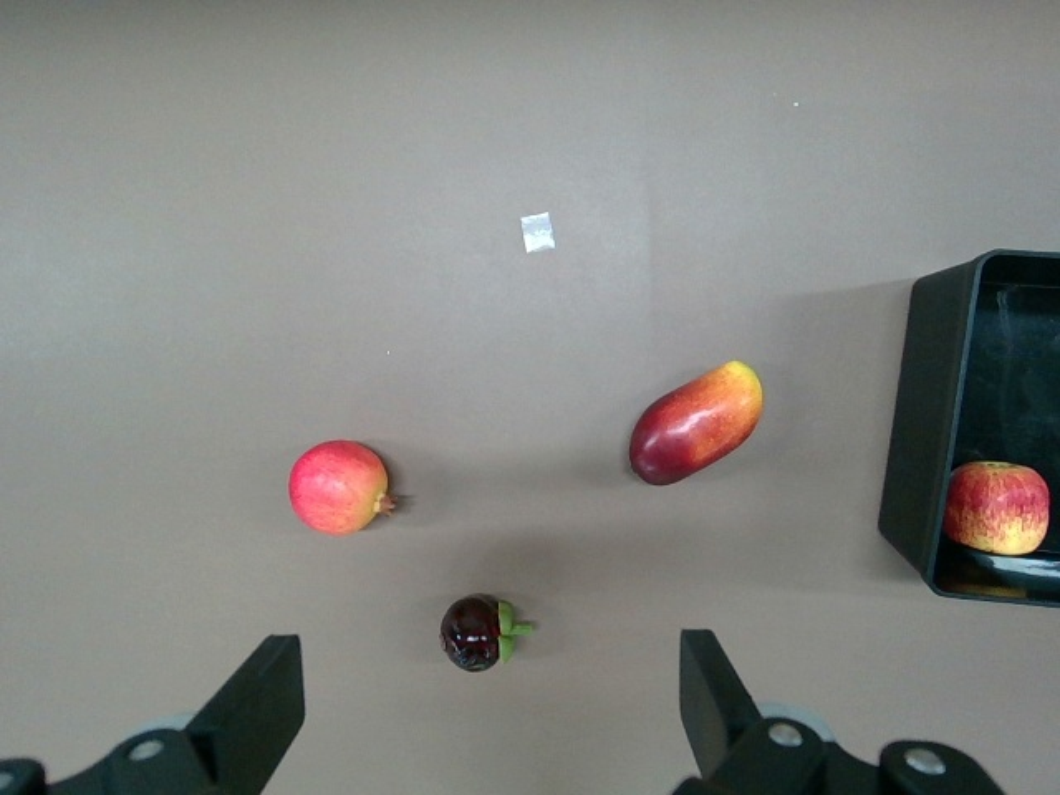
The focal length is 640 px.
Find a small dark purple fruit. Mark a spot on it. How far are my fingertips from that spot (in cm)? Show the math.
Where the fingertips would meet: pixel (494, 647), depth ≈ 16.4 cm
Small dark purple fruit: pixel (477, 633), depth ≈ 52.5 cm
Forward = object depth − fingertip depth = 52.5 − 16.4 = 36.1 cm
Right of the fingertips ≈ -3.7 cm
Down from the fingertips ≈ 12.5 cm
Total distance = √(forward² + right² + down²) = √(36.1² + (-3.7)² + 12.5²) = 38.4 cm
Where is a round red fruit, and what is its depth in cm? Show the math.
Position in the image: (340, 487)
Edge pixels: (293, 510), (385, 464)
Apparent size = √((385 − 293)² + (510 − 464)²) = 103 px
Physical size ≈ 8.0 cm
Distance from the camera = focal length × physical size / apparent size = 640 × 8.0 / 103 = 49.7 cm
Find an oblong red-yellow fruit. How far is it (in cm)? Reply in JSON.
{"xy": [694, 423], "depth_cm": 48.9}
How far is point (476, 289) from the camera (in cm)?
54.1
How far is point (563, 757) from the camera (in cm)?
58.9
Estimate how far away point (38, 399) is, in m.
0.58
